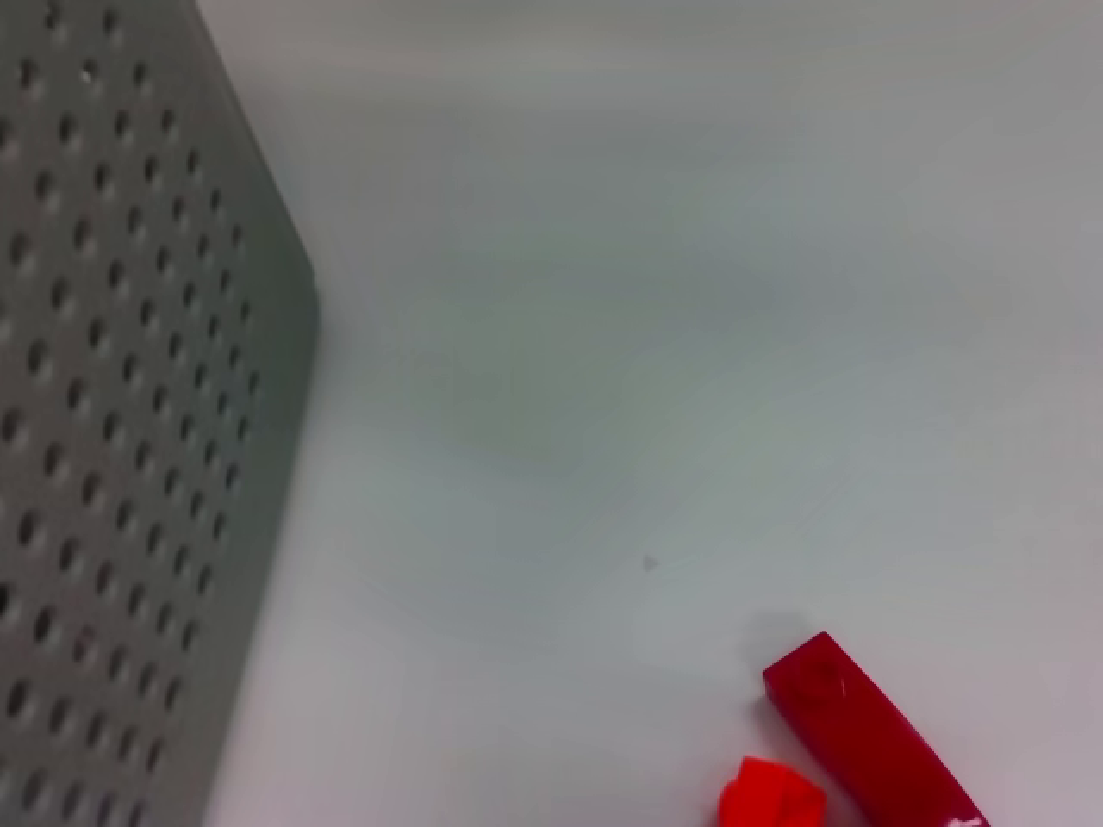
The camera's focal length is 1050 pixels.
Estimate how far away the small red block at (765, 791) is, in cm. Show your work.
Actual span ≈ 1.8 cm
Edges: (722, 791), (822, 791)
Span in the image = 822 − 722 = 100 px
Distance from the camera = focal length × actual span / span in the image = 1050 × 1.8 / 100 = 18.9 cm
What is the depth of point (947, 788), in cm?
18.3
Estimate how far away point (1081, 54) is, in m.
0.272
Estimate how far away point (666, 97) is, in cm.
28.1
